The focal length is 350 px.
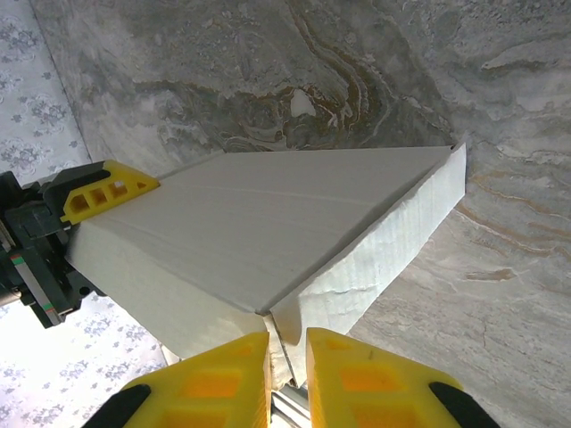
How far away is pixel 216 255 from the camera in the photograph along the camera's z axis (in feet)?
0.412

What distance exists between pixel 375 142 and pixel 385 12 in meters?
0.065

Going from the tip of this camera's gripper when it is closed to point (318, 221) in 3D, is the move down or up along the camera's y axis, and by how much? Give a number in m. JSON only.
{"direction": "up", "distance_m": 0.033}

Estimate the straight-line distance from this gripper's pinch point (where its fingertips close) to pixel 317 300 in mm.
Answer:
16

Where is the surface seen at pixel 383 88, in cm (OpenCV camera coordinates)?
(5.1, -6.7, 18.3)

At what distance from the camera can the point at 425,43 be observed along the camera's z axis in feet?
0.526

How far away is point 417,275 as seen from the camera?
0.699ft

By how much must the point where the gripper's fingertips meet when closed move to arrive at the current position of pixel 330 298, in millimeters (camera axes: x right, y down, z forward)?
(12, -10, 14)

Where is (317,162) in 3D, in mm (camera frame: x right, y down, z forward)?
(17, -29, 198)

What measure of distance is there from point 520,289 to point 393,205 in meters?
0.097

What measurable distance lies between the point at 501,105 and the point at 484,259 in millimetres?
77

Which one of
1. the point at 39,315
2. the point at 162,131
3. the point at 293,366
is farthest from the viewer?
the point at 162,131

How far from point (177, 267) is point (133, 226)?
6.2 centimetres

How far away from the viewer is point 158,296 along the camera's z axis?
133 millimetres

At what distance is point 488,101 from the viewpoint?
15.1 cm

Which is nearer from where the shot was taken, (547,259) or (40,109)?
(547,259)

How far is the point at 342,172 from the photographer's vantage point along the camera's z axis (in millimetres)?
173

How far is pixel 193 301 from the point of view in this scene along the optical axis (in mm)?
113

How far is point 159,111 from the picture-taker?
0.367 meters

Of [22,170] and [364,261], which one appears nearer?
[364,261]

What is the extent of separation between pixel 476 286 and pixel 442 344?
0.054 meters

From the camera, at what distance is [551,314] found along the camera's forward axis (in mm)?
166

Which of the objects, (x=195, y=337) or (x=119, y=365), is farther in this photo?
(x=119, y=365)

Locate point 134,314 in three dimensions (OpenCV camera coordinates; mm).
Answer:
(-69, 45, 157)

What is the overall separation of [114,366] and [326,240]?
0.777 metres

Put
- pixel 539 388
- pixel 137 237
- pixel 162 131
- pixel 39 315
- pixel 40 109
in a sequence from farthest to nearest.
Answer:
pixel 40 109, pixel 162 131, pixel 39 315, pixel 539 388, pixel 137 237

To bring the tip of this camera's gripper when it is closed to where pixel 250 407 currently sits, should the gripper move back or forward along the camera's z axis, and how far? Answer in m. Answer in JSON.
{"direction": "back", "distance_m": 0.035}
